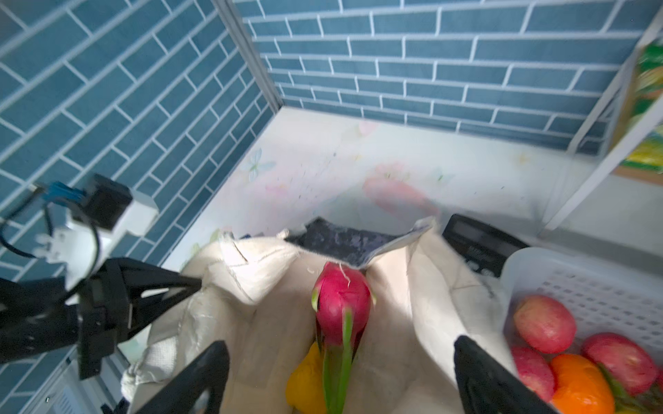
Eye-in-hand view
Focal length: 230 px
<question>In the left-right direction, how far is the black calculator near <481, 247> from the fingers, in inches? Just the number. Count left as positive.</question>
<answer>-9.1</answer>
<question>In the left-right direction, how far is the pink dragon fruit near <343, 304> from the fingers, in inches? Just the number. Count left as positive.</question>
<answer>-0.4</answer>
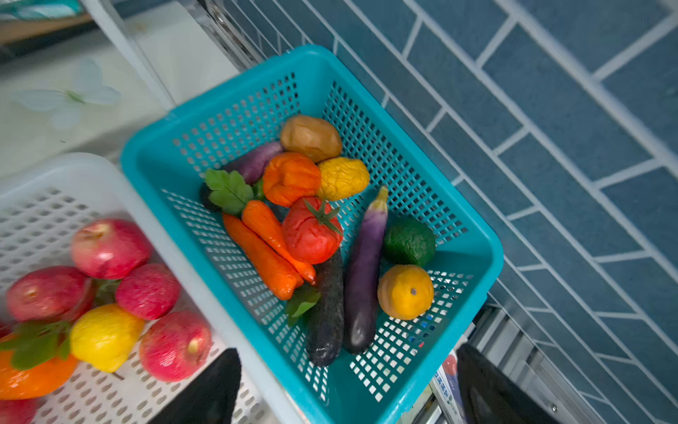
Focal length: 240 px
<question>In the left-right direction, how far is the cucumber near <325, 316> from the fingers, in inches? Just the number. Count left as positive.</question>
<answer>+0.7</answer>
<question>In the left-right direction, how far is the teal basket near <238, 120> from the fingers, in inches? Just the number. Count left as positive.</question>
<answer>+5.0</answer>
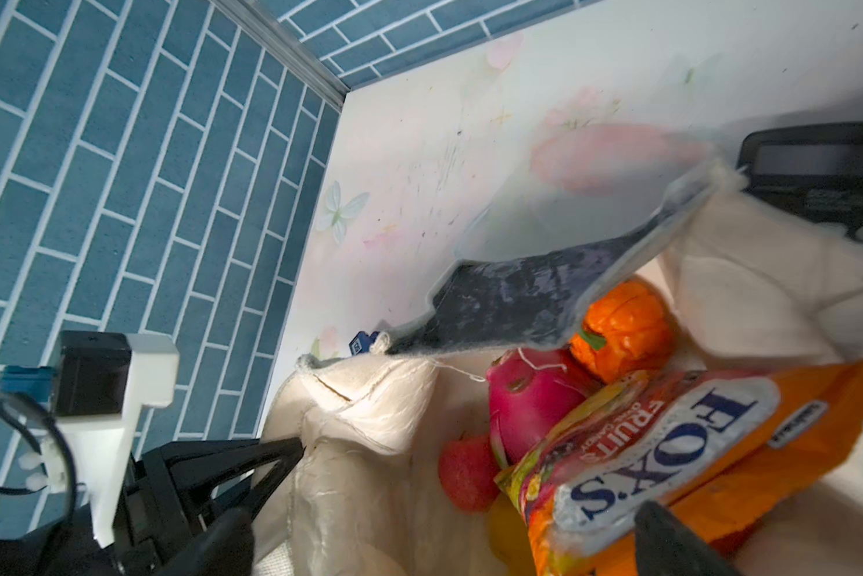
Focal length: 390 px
<question>In the left-right direction, how far is the black calculator near <848, 173> from the fingers, in inches? Just the number. Positive means left.</question>
<answer>-10.8</answer>
<question>In the left-right direction, how far is the orange foil packet near <673, 456> from the fingers, in inches? Just the number. Use signs: + is left.</question>
<answer>-3.3</answer>
